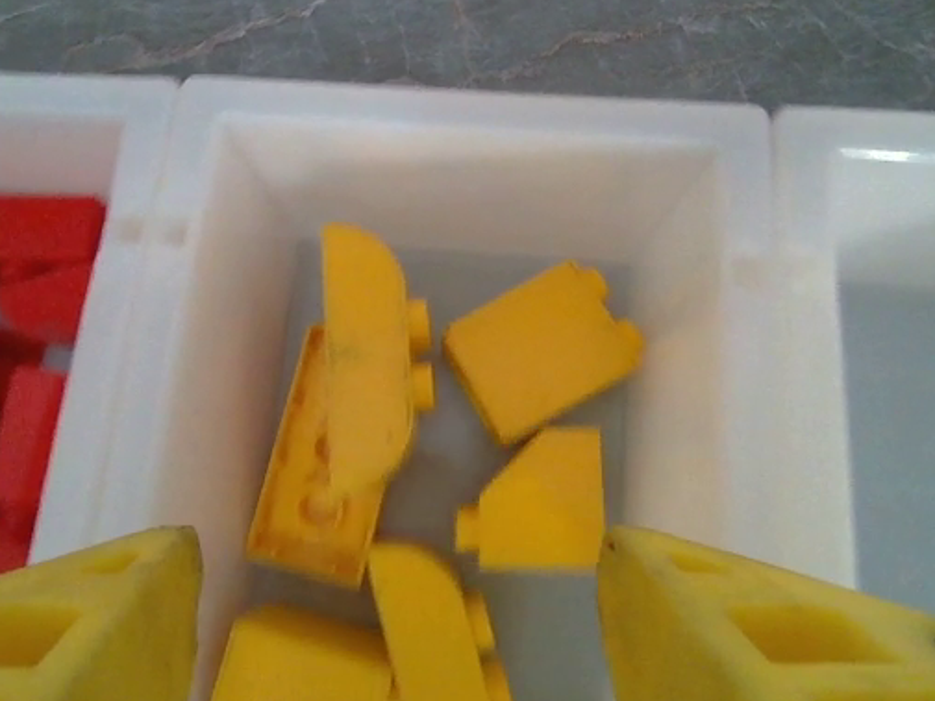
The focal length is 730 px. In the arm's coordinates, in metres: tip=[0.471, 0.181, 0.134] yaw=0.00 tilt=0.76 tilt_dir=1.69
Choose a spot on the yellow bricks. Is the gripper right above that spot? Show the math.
Yellow bricks: at (371, 389)
Spot straight below the gripper: (447, 534)
Error right in the image ~ -0.014 m
Error up in the image ~ 0.033 m
Image right, in the arm's axes = (cos(yaw), sin(yaw)) = (cos(0.00), sin(0.00)) = (1.000, 0.000)
Image up, in the arm's axes = (-sin(yaw), cos(yaw)) = (0.000, 1.000)
Move = error right * image right + error up * image up = -0.014 * (1.000, 0.000) + 0.033 * (0.000, 1.000) = (-0.014, 0.033) m
Target = tip + move = (0.471, 0.181) + (-0.014, 0.033) = (0.457, 0.214) m
Distance to move = sqrt((-0.014)**2 + 0.033**2) = 0.036 m
Lined up (within 0.02 m)? 0.036 >= 0.02, so no
